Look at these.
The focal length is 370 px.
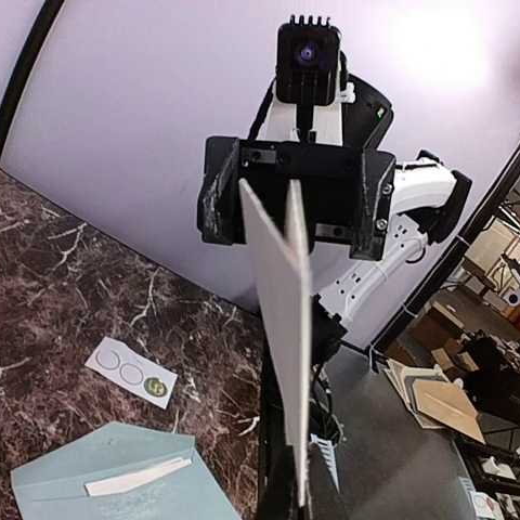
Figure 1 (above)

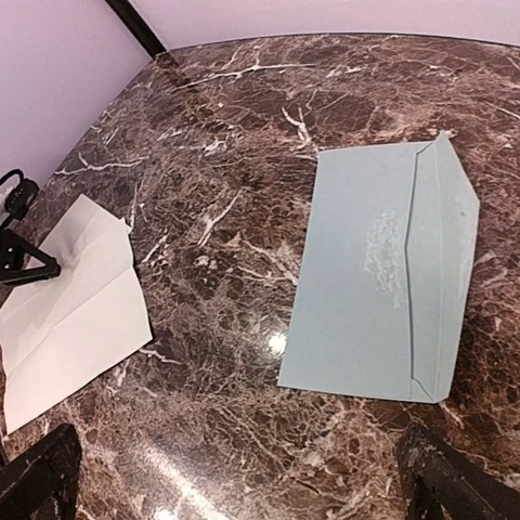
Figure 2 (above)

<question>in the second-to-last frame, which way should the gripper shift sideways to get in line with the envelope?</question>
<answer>Left</answer>
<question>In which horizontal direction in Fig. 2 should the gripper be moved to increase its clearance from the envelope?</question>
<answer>Left</answer>
